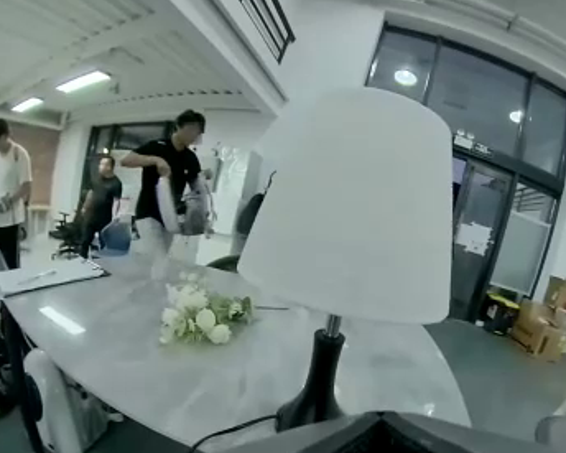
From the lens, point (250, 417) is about 10 in away.
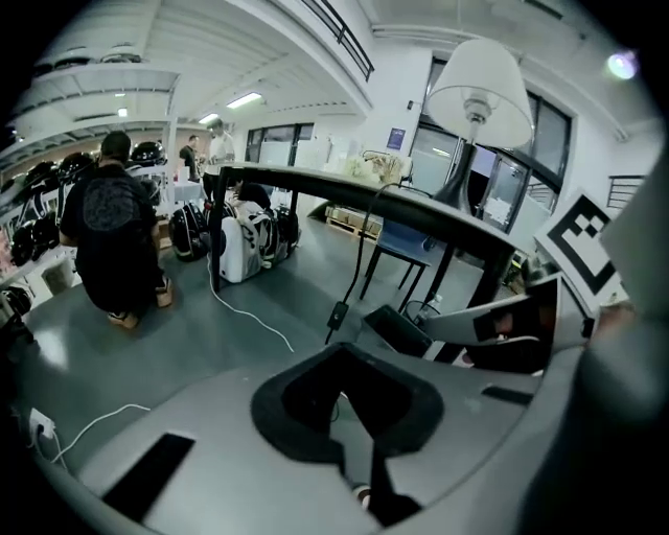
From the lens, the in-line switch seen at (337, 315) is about 12 in away.
